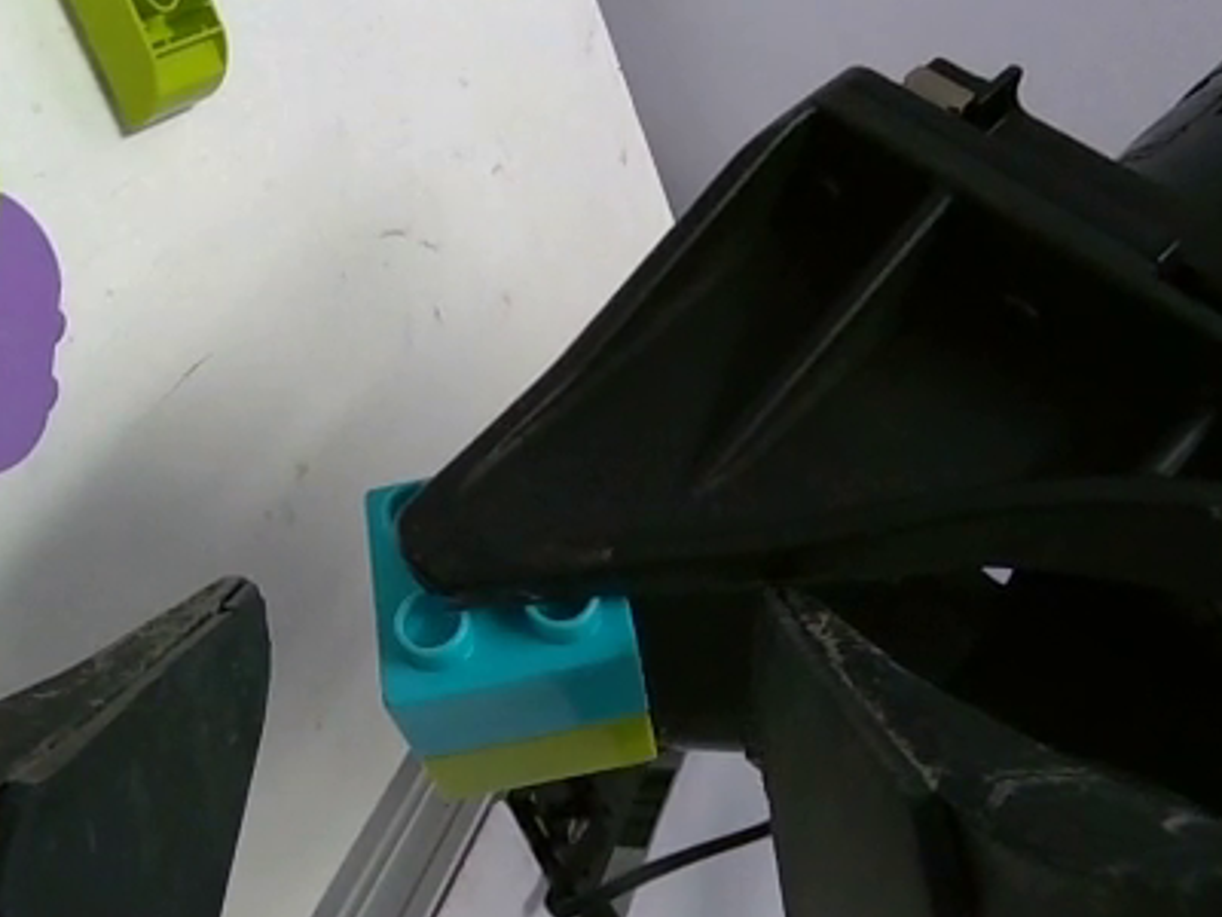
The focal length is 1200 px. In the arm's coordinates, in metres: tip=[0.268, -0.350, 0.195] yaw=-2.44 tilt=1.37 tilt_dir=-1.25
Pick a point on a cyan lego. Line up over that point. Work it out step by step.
Cyan lego: pixel (471, 677)
Where the gripper would land: (505, 607)
Gap right in the picture: about -0.004 m
Gap up in the picture: about -0.009 m
Picture right, in the arm's axes = (cos(yaw), sin(yaw)) = (cos(-2.44), sin(-2.44)) = (-0.764, -0.645)
Picture up, in the arm's axes = (-sin(yaw), cos(yaw)) = (0.645, -0.764)
Move = gap right * picture right + gap up * picture up = -0.004 * (-0.764, -0.645) + (-0.009) * (0.645, -0.764) = (-0.003, 0.009) m
Target = tip + move = (0.268, -0.350) + (-0.003, 0.009) = (0.265, -0.341) m
Length of the move = sqrt((-0.003)^2 + 0.009^2) = 0.009 m
Lined up before the move (within 0.02 m)? 0.009 < 0.02, so yes
